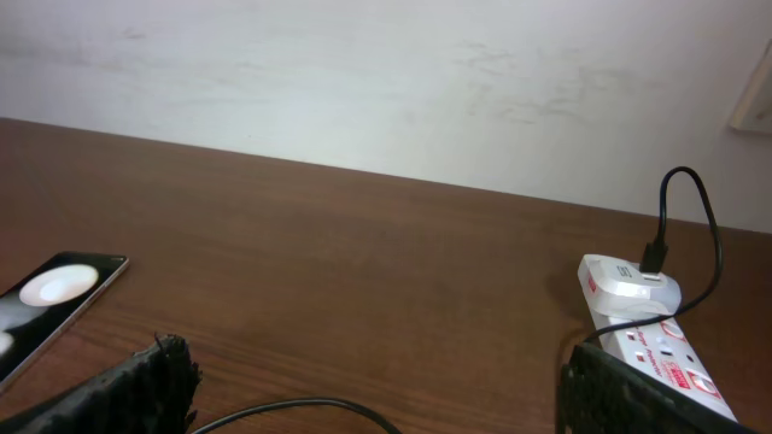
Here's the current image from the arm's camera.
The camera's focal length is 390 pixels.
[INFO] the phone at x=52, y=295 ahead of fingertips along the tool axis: 20.2 centimeters
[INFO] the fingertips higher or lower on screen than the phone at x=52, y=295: lower
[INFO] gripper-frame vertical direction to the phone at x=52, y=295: down
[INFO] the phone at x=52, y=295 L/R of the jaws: left
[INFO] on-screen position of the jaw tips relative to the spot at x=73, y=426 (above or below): above
